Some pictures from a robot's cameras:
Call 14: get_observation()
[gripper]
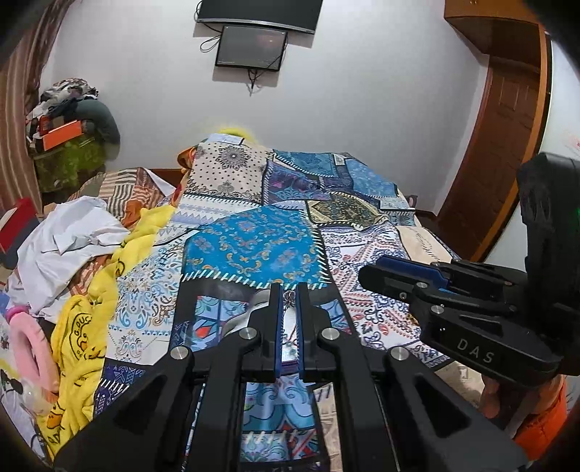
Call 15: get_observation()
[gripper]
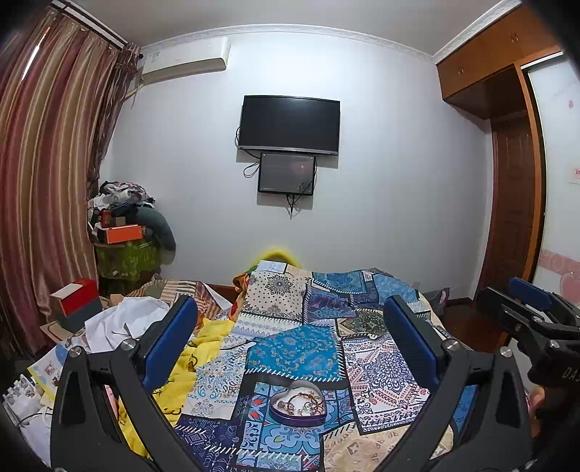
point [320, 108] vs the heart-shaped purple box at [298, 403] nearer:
the heart-shaped purple box at [298, 403]
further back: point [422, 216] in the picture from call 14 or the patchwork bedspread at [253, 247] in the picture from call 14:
point [422, 216] in the picture from call 14
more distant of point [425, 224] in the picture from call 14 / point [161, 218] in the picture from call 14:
point [425, 224] in the picture from call 14
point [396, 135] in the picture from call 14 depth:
152 cm
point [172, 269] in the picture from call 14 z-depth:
28 cm
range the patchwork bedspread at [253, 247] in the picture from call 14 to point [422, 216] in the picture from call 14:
229 cm
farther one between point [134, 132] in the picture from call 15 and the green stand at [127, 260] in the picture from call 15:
point [134, 132] in the picture from call 15
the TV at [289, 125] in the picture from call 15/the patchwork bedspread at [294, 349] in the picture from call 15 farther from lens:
the TV
